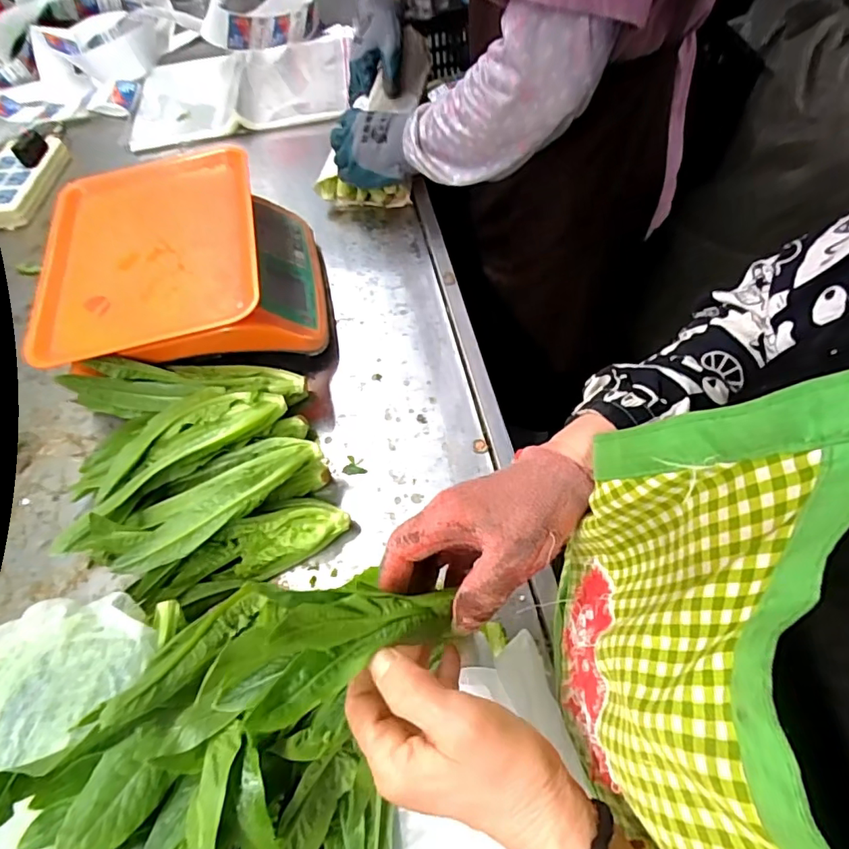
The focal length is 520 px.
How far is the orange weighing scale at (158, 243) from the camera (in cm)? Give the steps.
Endpoints: (28, 316), (329, 314)
Actual size ≈ 35.8 cm
Apparent size = √((329 − 28)² + (316 − 314)²) = 301 px
Distance from the camera = focal length × actual size ÷ apparent size = 520 × 35.8 ÷ 301 = 61.8 cm
